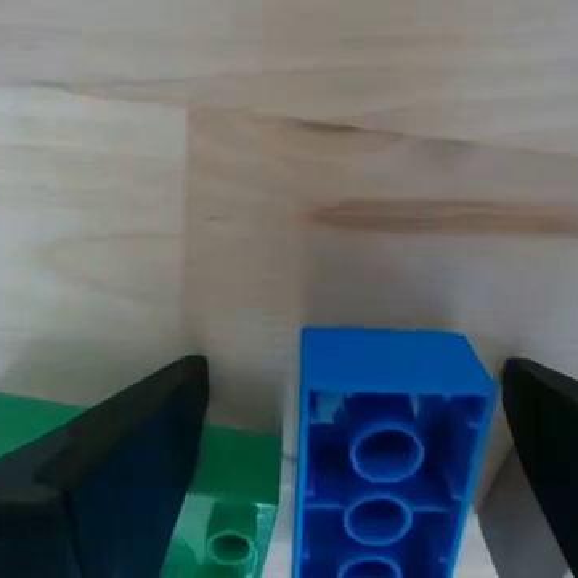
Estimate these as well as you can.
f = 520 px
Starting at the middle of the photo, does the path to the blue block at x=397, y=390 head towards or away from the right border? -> towards
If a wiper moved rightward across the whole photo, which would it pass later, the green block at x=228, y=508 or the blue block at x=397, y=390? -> the blue block
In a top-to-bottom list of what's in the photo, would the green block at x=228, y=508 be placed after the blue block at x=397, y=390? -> yes
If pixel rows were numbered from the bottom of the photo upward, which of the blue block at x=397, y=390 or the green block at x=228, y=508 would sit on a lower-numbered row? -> the green block
